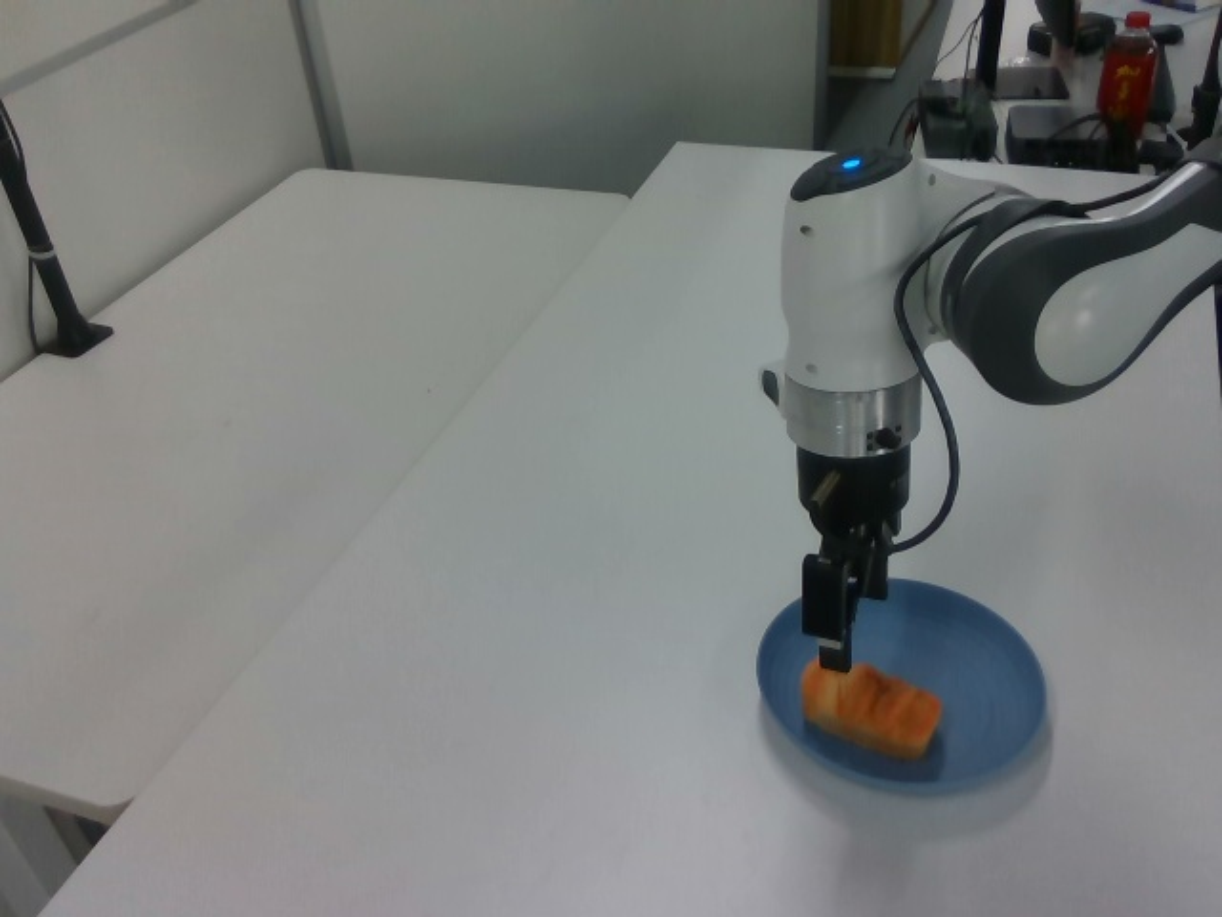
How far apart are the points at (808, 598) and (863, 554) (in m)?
0.05
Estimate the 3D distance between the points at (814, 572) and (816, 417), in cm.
10.3
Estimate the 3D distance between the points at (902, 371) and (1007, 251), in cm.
10.3
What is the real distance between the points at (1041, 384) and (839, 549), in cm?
19.1
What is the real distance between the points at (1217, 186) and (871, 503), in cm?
27.0
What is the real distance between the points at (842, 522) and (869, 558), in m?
0.04
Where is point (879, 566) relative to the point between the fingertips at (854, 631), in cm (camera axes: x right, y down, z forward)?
2.2, -4.6, 1.5
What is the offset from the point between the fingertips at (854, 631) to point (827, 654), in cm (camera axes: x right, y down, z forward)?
-2.9, 0.8, -5.2
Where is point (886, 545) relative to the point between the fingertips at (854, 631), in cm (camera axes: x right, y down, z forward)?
1.9, -6.5, -2.0
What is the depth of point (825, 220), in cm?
67.1
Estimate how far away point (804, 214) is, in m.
0.68
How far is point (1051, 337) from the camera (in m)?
0.62
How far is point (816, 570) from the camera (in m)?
0.76
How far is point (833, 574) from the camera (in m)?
0.75
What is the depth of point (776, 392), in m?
0.80
